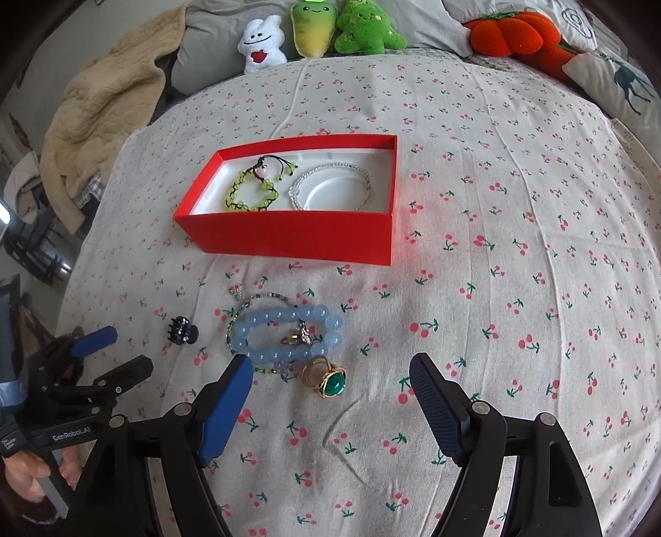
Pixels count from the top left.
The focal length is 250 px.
the point at (220, 122) or the point at (369, 287) farther away:
The point at (220, 122)
measured depth of the point at (315, 318):
17.7 cm
measured distance the point at (164, 183) to the point at (158, 335):
26.7 cm
distance the point at (220, 122) to the point at (369, 287):
40.2 cm
camera range to the point at (375, 333):
16.5 cm
camera range to the point at (489, 286):
15.8 cm
the point at (164, 183) distance from lens:
31.6 cm
